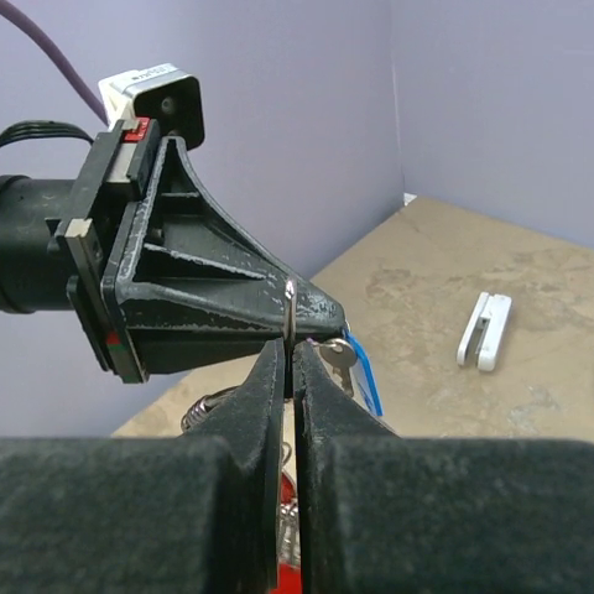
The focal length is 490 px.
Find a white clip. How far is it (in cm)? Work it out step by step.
Position in the image: (490, 312)
Edge pixels: (467, 326), (501, 335)
Size in the image = √((501 - 467)² + (335 - 326)²) = 35 px
Real size ≈ 3.8 cm
Distance from the camera = focal length × real size / size in the image = 490 × 3.8 / 35 = 53.2 cm
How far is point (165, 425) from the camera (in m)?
0.585
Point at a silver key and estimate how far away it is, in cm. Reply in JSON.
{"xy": [337, 352], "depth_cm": 18.5}
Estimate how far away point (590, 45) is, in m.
0.510
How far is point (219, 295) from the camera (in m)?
0.184
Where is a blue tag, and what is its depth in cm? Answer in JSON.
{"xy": [361, 371], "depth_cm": 19.1}
